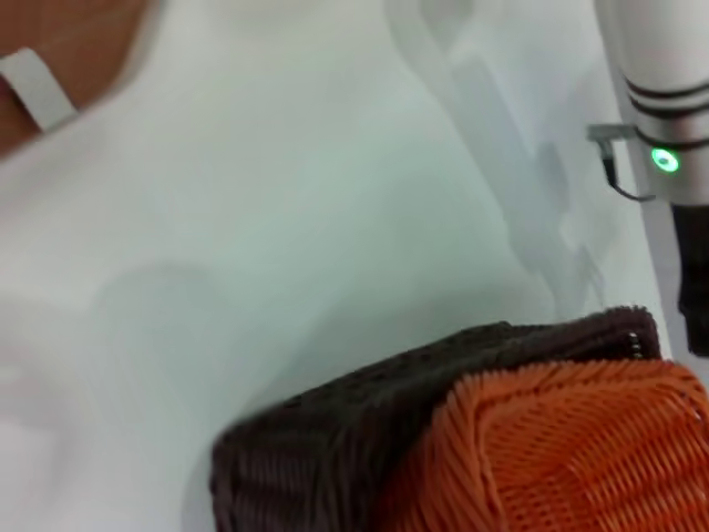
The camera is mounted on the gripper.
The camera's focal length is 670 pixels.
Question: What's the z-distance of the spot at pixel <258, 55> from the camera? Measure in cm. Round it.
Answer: About 32 centimeters from the camera.

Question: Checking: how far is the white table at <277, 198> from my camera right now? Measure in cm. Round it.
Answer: 33 centimeters or so.

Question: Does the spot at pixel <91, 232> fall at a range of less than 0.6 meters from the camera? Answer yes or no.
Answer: yes

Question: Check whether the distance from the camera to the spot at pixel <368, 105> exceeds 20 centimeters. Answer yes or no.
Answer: yes

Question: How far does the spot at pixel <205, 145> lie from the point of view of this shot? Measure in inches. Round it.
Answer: I'd say 12 inches.

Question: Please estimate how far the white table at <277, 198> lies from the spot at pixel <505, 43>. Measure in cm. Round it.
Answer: 26 centimeters or so.

